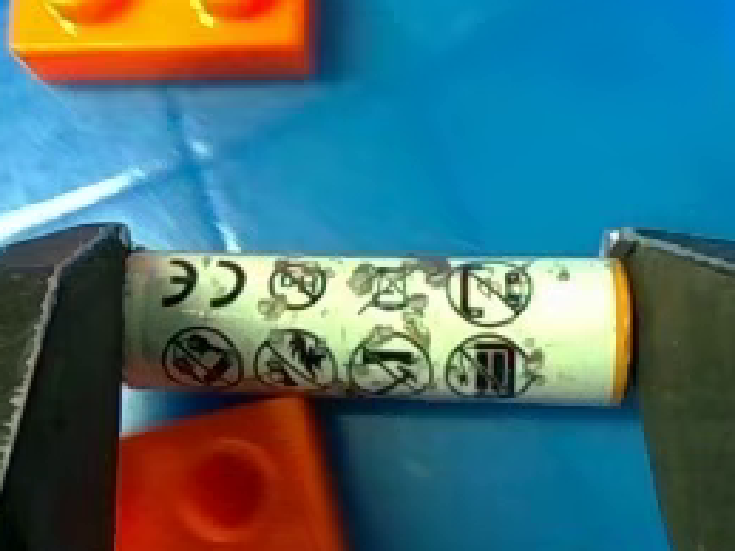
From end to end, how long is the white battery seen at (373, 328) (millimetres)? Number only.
49

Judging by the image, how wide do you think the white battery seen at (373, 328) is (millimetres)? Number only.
14

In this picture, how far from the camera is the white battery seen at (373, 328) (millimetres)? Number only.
110

